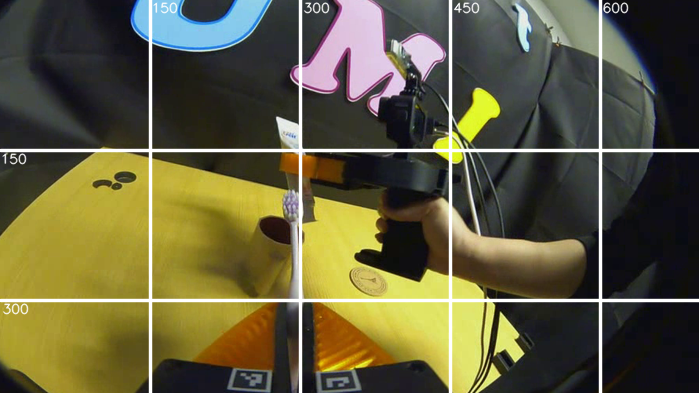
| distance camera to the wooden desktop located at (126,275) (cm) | 21.9 |
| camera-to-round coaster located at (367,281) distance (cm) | 48.8 |
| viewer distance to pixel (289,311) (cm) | 12.2 |
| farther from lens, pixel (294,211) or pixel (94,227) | pixel (94,227) |
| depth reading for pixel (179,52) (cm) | 33.7 |
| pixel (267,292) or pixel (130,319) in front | pixel (130,319) |
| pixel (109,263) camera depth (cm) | 21.2 |
